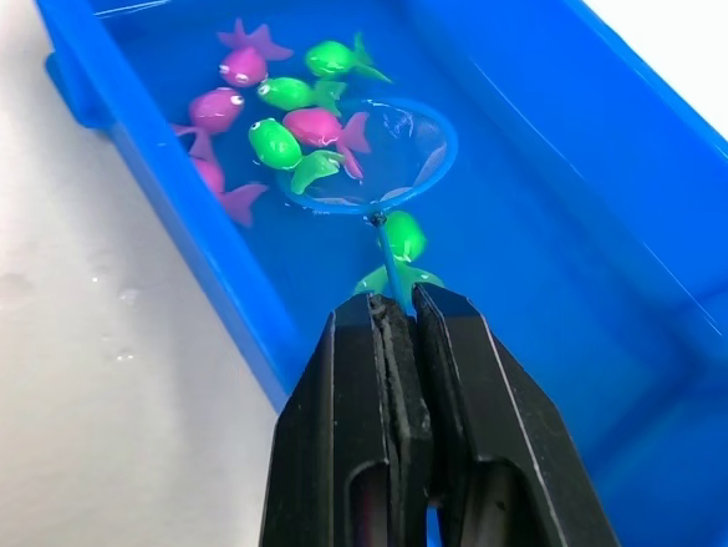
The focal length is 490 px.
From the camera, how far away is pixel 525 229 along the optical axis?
8.86 inches

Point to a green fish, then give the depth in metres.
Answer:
(401, 236), 0.186 metres

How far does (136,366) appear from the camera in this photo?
0.177 metres

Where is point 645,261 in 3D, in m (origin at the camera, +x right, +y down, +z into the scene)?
(0.132, -0.006, 0.227)

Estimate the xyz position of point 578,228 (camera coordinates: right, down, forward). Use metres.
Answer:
(0.103, -0.022, 0.234)

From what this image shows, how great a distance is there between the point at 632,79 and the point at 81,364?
0.243 meters

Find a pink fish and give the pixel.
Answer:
[319,127]

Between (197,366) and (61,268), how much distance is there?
0.216 feet

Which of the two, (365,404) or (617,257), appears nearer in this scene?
(365,404)

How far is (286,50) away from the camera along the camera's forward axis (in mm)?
231

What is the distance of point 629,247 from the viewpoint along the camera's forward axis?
0.229 m

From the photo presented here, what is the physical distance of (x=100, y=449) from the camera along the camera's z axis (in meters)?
0.164

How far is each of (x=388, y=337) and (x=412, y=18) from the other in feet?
0.779

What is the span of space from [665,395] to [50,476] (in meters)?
0.234

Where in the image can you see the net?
(380,156)

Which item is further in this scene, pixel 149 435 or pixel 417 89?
pixel 417 89

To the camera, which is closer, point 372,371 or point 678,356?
point 372,371

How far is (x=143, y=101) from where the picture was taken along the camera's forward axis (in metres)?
0.133

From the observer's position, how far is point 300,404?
0.064m

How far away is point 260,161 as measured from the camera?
197 mm
